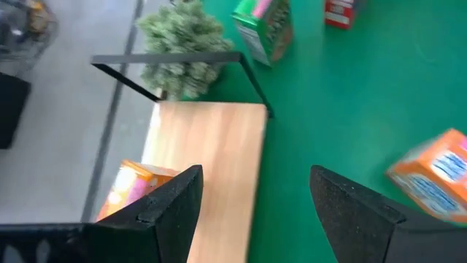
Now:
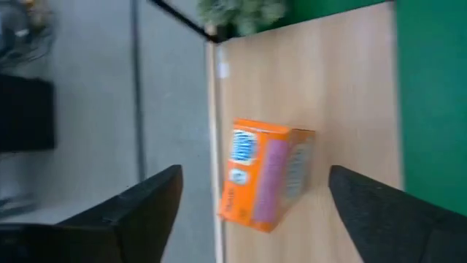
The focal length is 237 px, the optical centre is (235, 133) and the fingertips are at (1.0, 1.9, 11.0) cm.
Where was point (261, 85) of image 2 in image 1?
[177, 139]
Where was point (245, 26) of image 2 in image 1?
[173, 96]
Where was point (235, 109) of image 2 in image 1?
[157, 152]
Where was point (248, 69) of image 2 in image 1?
[171, 125]
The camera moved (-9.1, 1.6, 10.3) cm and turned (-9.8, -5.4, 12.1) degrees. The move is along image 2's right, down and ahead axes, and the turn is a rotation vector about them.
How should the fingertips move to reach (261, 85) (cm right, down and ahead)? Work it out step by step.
Same point in image 1: (177, 139)
Lens distortion: small
With the camera's turn undone = (177, 139) rotated by (9.8, 5.4, -12.1) degrees = (198, 108)
Shift in x = 198 − 261 = -63 px
Pixels from centre = 198 − 235 = -37 px
Depth = (focal length × move right − pixels from centre × move ahead) / shift = (237 × (-9.1) − (-37) × 10.3) / (-63) = (-2156.7 − (-381.1)) / (-63) = -1775.6 / (-63) = 28.2 cm
Right of the camera = (x − centre x) × depth / focal length = (261 − 235) × 28.2 / 237 = 3.1 cm
Down from the camera = (y − centre y) × depth / focal length = (85 − 133) × 28.2 / 237 = -5.7 cm
Offset = (right, down, depth) − fingertips = (3.1, -5.7, 28.2) − (1.0, 1.9, 11.0) = (2.1, -7.6, 17.2) cm
If I closed now, would that point be between the fingertips? no
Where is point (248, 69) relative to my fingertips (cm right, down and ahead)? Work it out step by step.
Same point in image 1: (171, 125)
Lens distortion: small
With the camera's turn undone = (171, 125) rotated by (9.8, 5.4, -12.1) degrees = (189, 96)
Shift in x = 189 − 248 = -59 px
Pixels from centre = 189 − 235 = -46 px
Depth = (focal length × move right − pixels from centre × move ahead) / shift = (237 × (-9.1) − (-46) × 10.3) / (-59) = (-2156.7 − (-473.8)) / (-59) = -1682.9 / (-59) = 28.5 cm
Right of the camera = (x − centre x) × depth / focal length = (248 − 235) × 28.5 / 237 = 1.6 cm
Down from the camera = (y − centre y) × depth / focal length = (69 − 133) × 28.5 / 237 = -7.7 cm
Offset = (right, down, depth) − fingertips = (1.6, -7.7, 28.5) − (1.0, 1.9, 11.0) = (0.6, -9.6, 17.5) cm
If I closed now, would that point be between the fingertips? no
